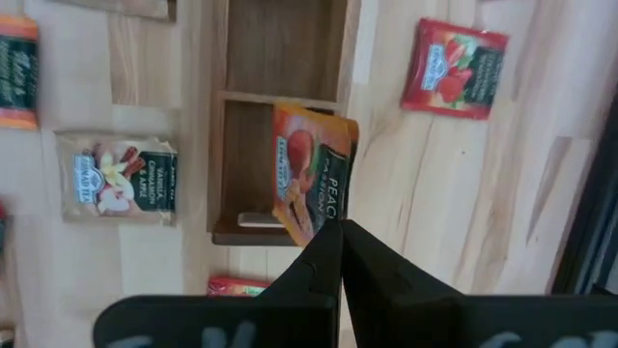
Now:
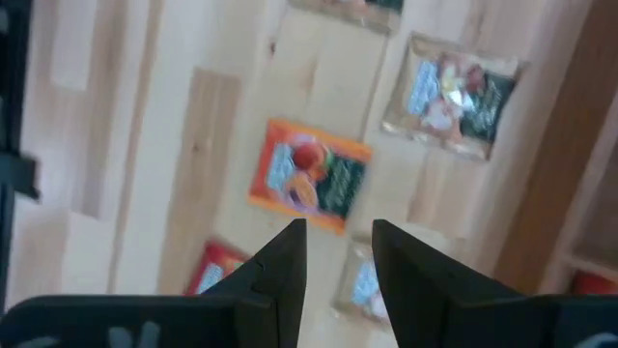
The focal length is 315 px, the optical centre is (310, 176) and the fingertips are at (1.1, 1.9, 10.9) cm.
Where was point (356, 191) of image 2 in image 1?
[36, 76]
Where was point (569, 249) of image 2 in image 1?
[223, 84]
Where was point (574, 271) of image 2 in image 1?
[225, 101]
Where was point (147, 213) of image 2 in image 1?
out of view
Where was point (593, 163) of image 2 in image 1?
out of view
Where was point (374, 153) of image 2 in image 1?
[43, 27]
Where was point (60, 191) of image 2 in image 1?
out of view
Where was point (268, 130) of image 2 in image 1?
out of view
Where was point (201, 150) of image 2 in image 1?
out of view
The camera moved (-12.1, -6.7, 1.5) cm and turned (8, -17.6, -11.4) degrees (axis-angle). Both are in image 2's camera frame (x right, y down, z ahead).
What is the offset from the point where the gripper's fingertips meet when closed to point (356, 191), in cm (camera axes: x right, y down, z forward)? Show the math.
Same point in image 1: (36, 76)
Lens distortion: small
With the camera's turn undone = (36, 76) rotated by (-8, 17.6, 11.4) degrees = (194, 102)
Shift in x = 194 - 356 = -162 px
Pixels from centre = 194 - 310 = -116 px
Depth = (focal length * move right - pixels from centre * move ahead) / shift = (315 * (-12.1) - (-116) * 1.5) / (-162) = (-3811.5 - (-174)) / (-162) = -3637.5 / (-162) = 22.5 cm
Right of the camera = (x - centre x) * depth / focal length = (356 - 310) * 22.5 / 315 = 3.3 cm
Down from the camera = (y - centre y) * depth / focal length = (191 - 176) * 22.5 / 315 = 1.1 cm
From the fingertips = (right, down, depth) - fingertips = (3.3, 1.1, 22.5) - (1.1, 1.9, 10.9) = (2.2, -0.8, 11.6) cm
Is that point where the fingertips would close? no
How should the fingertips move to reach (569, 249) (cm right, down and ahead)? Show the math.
Same point in image 1: (223, 84)
Lens distortion: small
With the camera's turn undone = (223, 84) rotated by (-8, 17.6, 11.4) degrees = (337, 127)
Shift in x = 337 - 569 = -232 px
Pixels from centre = 337 - 310 = 27 px
Depth = (focal length * move right - pixels from centre * move ahead) / shift = (315 * (-12.1) - 27 * 1.5) / (-232) = (-3811.5 - 40.5) / (-232) = -3852 / (-232) = 16.6 cm
Right of the camera: about 13.8 cm
Down from the camera: about 3.9 cm
From the fingertips = (right, down, depth) - fingertips = (13.8, 3.9, 16.6) - (1.1, 1.9, 10.9) = (12.7, 2.0, 5.7) cm
Is that point where the fingertips would close? no
